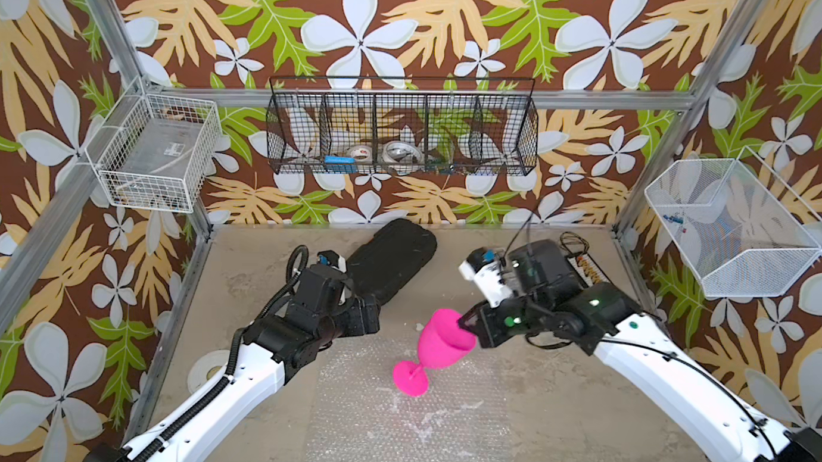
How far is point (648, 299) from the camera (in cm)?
114.1
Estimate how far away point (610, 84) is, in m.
0.94
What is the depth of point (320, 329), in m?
0.63
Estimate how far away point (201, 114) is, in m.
0.95
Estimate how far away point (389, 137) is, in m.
1.01
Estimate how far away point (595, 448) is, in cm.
86.0
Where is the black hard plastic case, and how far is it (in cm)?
(398, 247), 110.3 cm
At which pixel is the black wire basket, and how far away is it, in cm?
(406, 126), 101.4 cm
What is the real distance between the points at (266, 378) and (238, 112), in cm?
70.9
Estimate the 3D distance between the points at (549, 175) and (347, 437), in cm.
81.1
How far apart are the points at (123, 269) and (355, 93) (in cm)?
61.0
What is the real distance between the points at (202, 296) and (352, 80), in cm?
63.2
